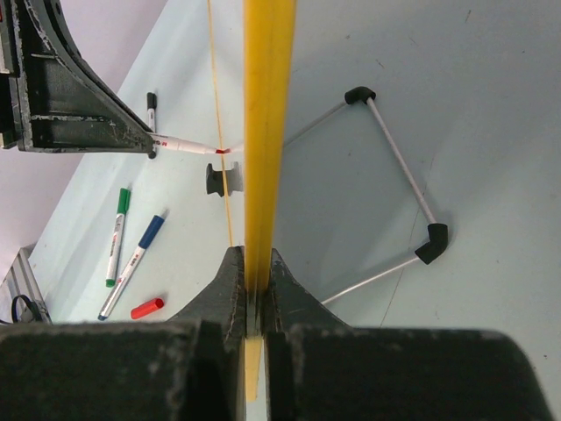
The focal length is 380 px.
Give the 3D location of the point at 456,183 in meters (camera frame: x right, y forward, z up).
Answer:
(0.107, 0.236, 0.016)

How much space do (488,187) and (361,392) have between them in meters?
0.22

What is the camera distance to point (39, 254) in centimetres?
66.2

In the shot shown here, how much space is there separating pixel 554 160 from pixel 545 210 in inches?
1.13

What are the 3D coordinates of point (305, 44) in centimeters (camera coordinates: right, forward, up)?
(2.5, 38.5, 16.9)

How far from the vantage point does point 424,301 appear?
221 mm

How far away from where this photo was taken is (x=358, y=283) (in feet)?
0.82

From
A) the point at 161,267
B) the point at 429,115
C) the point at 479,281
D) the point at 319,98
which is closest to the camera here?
the point at 479,281

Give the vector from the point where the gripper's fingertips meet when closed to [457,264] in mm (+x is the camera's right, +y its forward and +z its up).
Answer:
(109, 69, -13)

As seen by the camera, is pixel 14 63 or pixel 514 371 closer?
pixel 514 371

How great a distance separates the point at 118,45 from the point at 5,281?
0.53 metres

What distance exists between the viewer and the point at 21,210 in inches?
28.45

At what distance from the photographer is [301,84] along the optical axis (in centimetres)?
36.5

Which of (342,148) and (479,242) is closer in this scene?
(479,242)

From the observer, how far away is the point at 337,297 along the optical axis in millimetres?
257

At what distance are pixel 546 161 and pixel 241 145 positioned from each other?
10.30 inches

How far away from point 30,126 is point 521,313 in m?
0.31

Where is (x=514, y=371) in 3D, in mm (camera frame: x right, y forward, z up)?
(20, 34, -14)

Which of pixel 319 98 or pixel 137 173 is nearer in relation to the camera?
pixel 319 98

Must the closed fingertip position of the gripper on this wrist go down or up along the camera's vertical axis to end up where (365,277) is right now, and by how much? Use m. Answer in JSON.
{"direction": "down", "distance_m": 0.026}

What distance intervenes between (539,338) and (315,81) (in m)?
0.27

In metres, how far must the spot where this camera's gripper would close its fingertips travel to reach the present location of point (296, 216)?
0.16

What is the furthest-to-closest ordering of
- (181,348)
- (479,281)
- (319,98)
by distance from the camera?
(319,98)
(479,281)
(181,348)

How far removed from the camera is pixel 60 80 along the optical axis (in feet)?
0.79

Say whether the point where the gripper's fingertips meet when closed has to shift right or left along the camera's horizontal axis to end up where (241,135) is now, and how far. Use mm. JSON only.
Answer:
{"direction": "left", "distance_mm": 33}

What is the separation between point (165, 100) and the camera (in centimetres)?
55.5

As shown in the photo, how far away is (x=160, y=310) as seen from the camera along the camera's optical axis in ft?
1.22
